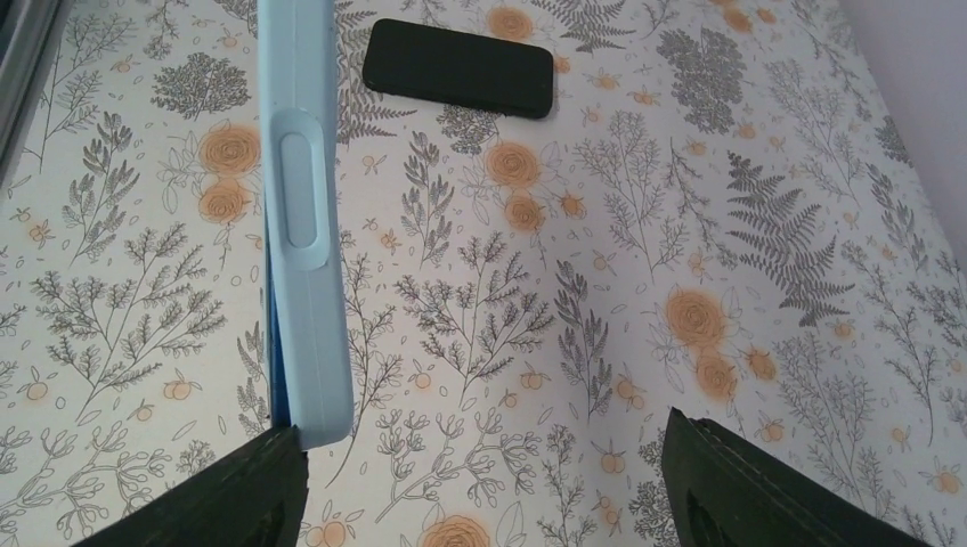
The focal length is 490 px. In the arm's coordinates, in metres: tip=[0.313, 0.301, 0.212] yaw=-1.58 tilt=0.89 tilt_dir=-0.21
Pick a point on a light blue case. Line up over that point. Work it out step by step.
Light blue case: pixel (297, 25)
Going straight down, the gripper lands at: (414, 482)
Offset right in the picture ≈ -0.043 m
Offset up in the picture ≈ 0.063 m
Picture right, in the arm's axes = (cos(yaw), sin(yaw)) = (cos(-1.58), sin(-1.58)) = (-0.009, -1.000)
Picture up, in the arm's axes = (-sin(yaw), cos(yaw)) = (1.000, -0.009)
Move = offset right * picture right + offset up * picture up = -0.043 * (-0.009, -1.000) + 0.063 * (1.000, -0.009) = (0.063, 0.042) m
Goal = tip + move = (0.313, 0.301) + (0.063, 0.042) = (0.376, 0.343) m
Distance to move = sqrt(0.063^2 + 0.042^2) = 0.076 m
Lined up to begin with (within 0.02 m)? 0.076 >= 0.02, so no
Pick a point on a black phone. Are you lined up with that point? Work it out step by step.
Black phone: pixel (431, 63)
Going straight down, the gripper lands at: (414, 482)
Offset right in the picture ≈ -0.009 m, ignoring height (the point only appears right of the landing spot because of the viewpoint)
Offset up in the picture ≈ 0.302 m
Picture right, in the arm's axes = (cos(yaw), sin(yaw)) = (cos(-1.58), sin(-1.58)) = (-0.009, -1.000)
Picture up, in the arm's axes = (-sin(yaw), cos(yaw)) = (1.000, -0.009)
Move = offset right * picture right + offset up * picture up = -0.009 * (-0.009, -1.000) + 0.302 * (1.000, -0.009) = (0.302, 0.006) m
Goal = tip + move = (0.313, 0.301) + (0.302, 0.006) = (0.615, 0.307) m
Distance to move = sqrt(0.302^2 + 0.006^2) = 0.302 m
Lined up (within 0.02 m)? 0.302 >= 0.02, so no
